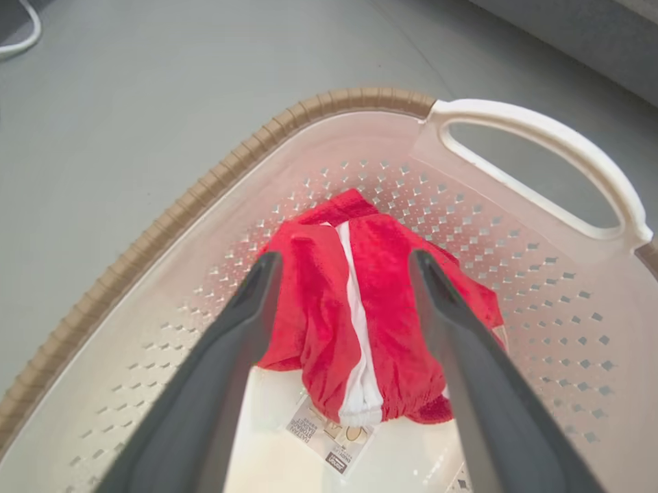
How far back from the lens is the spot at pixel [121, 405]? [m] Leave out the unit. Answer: 0.191
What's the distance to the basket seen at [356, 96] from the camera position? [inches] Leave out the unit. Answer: 6.4
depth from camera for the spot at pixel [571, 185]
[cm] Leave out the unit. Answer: 30.1
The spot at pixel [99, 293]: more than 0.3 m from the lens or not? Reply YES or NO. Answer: NO
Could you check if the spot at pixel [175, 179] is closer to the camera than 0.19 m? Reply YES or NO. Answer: NO
